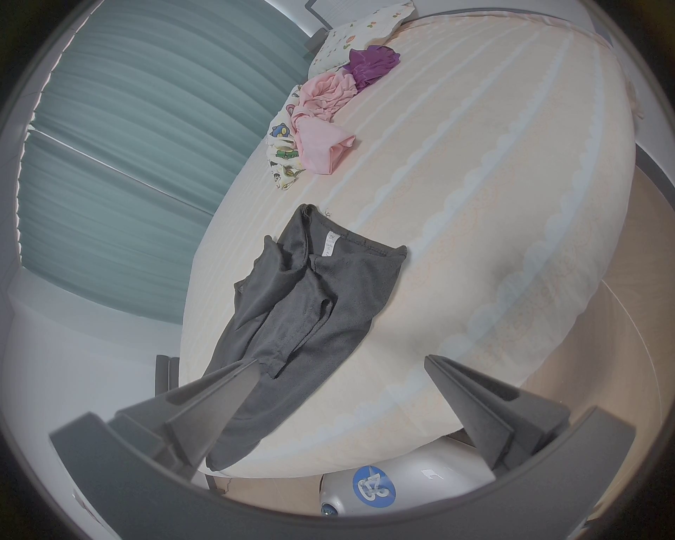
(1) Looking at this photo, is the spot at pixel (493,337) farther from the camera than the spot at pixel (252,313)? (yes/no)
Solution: no
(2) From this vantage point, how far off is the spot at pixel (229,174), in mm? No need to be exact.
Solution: 1279
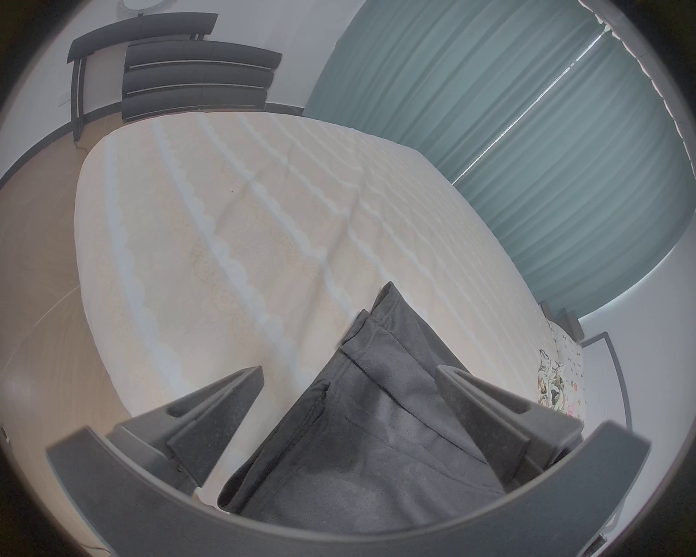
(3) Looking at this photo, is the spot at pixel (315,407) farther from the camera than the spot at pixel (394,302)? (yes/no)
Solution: no
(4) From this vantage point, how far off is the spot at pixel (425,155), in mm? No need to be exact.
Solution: 1317
